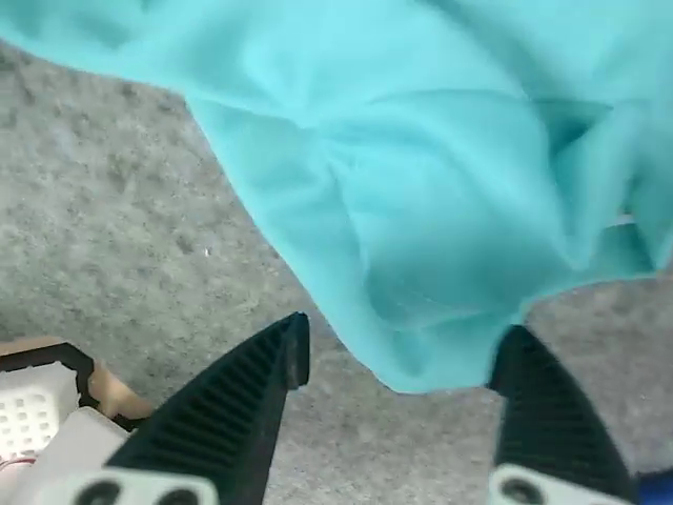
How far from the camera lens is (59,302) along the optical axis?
0.195m

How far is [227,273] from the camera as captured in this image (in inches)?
7.04

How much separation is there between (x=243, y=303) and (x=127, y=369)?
69 millimetres

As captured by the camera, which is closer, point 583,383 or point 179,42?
point 179,42

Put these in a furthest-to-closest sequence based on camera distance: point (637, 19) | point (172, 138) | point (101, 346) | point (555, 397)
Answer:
point (101, 346) → point (172, 138) → point (637, 19) → point (555, 397)

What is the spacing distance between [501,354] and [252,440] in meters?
0.061

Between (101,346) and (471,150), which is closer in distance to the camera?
(471,150)

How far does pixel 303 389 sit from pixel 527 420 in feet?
0.423

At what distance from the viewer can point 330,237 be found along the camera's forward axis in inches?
6.11

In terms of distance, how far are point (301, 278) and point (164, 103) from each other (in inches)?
2.77

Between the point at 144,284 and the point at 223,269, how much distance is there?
0.034 meters

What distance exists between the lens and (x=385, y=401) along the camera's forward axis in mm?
203

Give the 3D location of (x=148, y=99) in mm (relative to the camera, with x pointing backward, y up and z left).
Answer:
(-149, 46, 57)

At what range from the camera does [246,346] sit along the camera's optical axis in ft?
0.373

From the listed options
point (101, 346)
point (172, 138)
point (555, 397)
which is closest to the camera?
point (555, 397)

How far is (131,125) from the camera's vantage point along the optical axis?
0.504ft

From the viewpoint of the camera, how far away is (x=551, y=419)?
9.0 centimetres

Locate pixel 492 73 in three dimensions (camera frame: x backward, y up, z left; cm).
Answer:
(-12.7, 4.6, -4.3)

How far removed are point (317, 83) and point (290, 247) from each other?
0.053 m

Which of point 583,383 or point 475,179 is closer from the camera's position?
point 475,179

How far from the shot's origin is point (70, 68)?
0.481ft

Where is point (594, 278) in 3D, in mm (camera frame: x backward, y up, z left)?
(-157, -10, -86)

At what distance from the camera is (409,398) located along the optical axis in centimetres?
20.1
